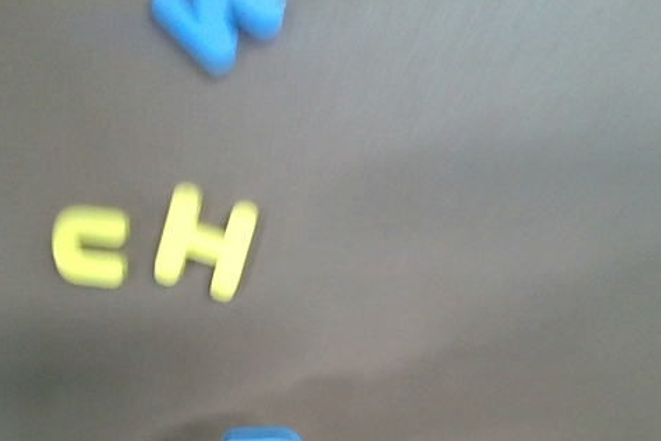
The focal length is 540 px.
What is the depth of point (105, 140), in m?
0.186
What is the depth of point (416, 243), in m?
0.200
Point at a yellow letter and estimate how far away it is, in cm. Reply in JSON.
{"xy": [187, 239], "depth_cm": 18.6}
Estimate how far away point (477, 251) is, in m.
0.201
